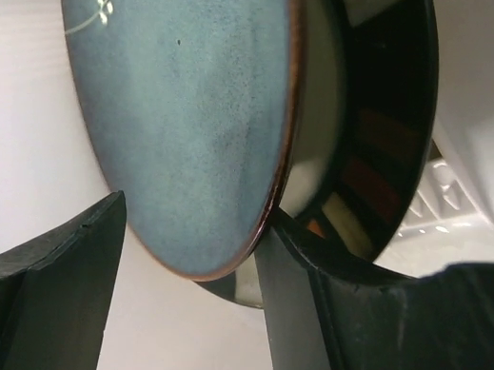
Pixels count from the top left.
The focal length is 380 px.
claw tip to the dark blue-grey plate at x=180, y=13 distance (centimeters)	7
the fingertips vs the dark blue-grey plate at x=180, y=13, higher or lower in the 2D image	lower
